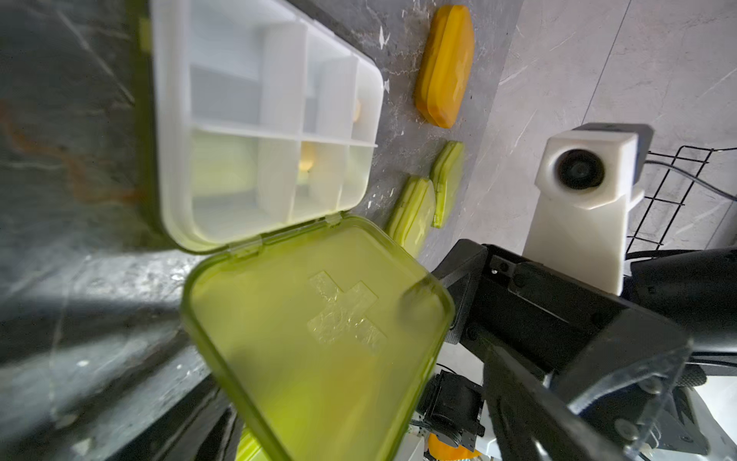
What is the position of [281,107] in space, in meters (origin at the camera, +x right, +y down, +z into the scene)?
(-0.028, -0.035, 0.086)

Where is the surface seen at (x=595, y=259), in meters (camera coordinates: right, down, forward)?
(0.119, 0.019, 0.135)

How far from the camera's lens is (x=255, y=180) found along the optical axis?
0.10m

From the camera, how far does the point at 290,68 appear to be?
8.2 centimetres

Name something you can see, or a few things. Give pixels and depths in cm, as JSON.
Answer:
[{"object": "orange pillbox", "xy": [444, 63], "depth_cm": 18.6}]

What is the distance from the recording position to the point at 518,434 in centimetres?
7.6

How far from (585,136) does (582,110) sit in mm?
572

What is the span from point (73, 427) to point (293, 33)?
121 mm

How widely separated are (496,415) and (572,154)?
11.4 cm

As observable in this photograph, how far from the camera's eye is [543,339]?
14.4cm

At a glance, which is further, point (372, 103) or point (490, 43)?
point (490, 43)

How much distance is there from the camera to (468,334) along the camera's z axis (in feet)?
0.57

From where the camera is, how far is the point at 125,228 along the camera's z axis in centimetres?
6.6

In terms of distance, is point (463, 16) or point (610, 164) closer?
point (610, 164)

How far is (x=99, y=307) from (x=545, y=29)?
2.527ft

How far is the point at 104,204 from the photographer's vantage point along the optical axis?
0.06m

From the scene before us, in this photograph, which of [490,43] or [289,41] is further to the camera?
[490,43]

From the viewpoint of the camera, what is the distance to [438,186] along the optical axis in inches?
11.77
